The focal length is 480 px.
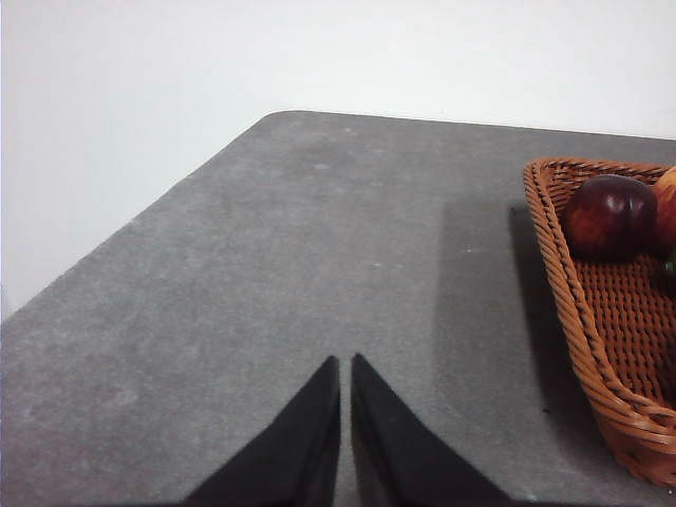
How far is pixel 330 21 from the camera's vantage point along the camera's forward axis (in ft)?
2.198

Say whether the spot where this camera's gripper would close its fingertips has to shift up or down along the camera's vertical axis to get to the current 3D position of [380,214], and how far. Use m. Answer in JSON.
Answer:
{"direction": "up", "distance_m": 0.066}

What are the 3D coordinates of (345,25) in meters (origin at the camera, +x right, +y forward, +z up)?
(0.000, 0.669, 0.317)

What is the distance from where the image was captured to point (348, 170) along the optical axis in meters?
0.539

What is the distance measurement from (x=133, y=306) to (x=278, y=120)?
0.465 m

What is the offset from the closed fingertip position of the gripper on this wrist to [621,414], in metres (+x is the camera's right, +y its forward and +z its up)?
(0.108, 0.067, -0.034)

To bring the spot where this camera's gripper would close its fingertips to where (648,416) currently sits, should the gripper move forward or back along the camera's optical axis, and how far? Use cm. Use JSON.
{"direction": "forward", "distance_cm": 6.5}

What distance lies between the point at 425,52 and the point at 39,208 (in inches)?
28.36

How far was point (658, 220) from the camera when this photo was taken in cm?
35.4

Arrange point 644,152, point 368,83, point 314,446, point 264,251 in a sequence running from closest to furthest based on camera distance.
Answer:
point 314,446, point 264,251, point 644,152, point 368,83

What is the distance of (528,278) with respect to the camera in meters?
0.362

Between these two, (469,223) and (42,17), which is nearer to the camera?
(469,223)

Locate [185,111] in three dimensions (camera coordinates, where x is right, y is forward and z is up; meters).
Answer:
(-0.256, 0.768, 0.228)

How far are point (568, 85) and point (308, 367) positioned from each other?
580 millimetres

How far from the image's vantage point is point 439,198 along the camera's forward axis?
479 millimetres

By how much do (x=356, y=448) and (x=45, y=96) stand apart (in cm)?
88.9

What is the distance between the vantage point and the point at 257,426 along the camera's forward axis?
0.245 metres

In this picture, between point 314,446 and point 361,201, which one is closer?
point 314,446

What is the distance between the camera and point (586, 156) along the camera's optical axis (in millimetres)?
599

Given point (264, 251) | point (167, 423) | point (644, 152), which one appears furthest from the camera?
point (644, 152)

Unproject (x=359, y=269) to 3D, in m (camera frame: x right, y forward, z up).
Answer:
(0.011, 0.368, -0.012)

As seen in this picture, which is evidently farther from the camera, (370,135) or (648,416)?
(370,135)

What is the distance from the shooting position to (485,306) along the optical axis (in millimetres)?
333

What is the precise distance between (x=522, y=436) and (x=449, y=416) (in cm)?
3.7

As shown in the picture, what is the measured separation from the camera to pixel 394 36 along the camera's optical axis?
2.176 ft

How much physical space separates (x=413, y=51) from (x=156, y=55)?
15.30 inches

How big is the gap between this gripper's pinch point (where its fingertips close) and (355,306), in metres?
0.206
